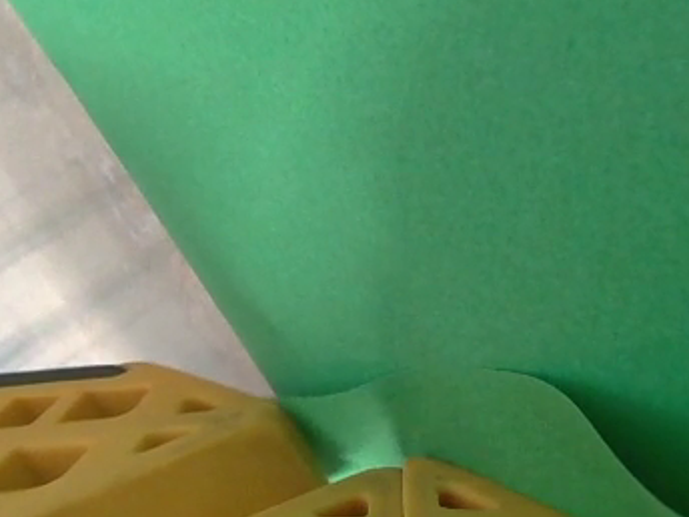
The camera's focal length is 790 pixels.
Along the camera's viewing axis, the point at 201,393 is 10.9 cm out.
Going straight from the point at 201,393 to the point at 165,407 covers 0.5 cm.
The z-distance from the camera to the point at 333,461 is 10.2 cm.
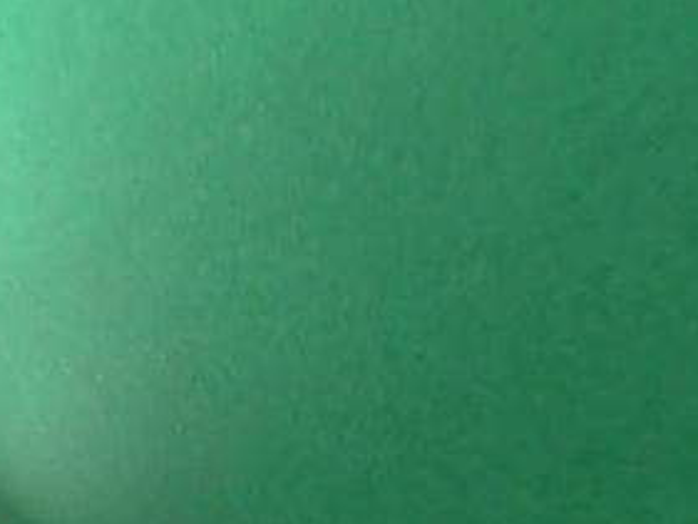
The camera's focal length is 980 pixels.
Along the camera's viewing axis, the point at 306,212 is 6.1 cm out.
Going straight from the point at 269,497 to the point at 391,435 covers 1.1 cm.
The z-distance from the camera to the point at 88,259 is 6.9 cm.
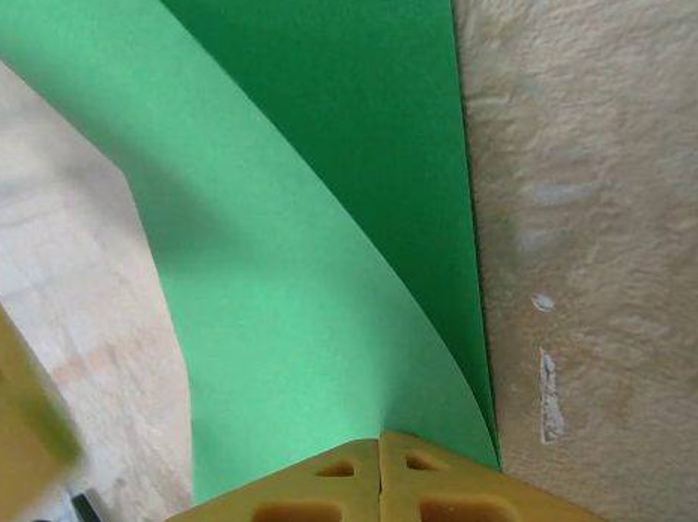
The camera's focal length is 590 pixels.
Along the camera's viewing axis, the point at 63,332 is 28.7 cm out.
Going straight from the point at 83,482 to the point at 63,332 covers 24.1 cm.
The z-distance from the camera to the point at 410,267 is 7.1 cm.
